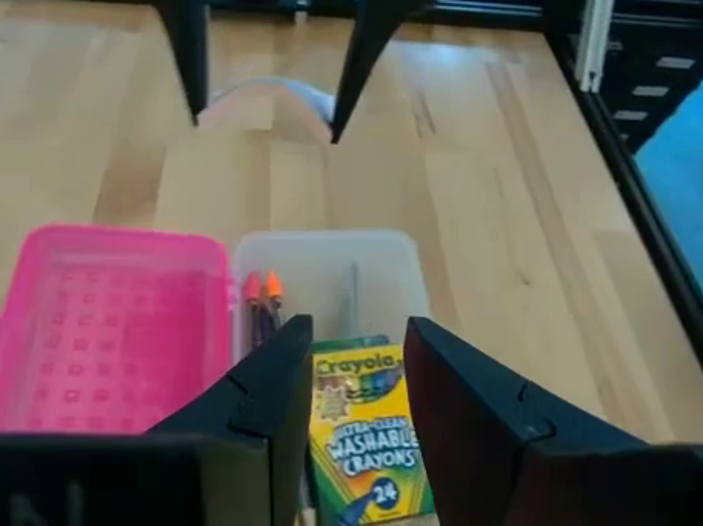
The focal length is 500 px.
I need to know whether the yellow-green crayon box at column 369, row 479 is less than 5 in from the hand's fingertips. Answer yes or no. no
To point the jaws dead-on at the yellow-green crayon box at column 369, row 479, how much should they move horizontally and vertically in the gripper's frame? right 0.8 in, down 6.0 in
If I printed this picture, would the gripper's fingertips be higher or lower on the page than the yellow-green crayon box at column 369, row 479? higher
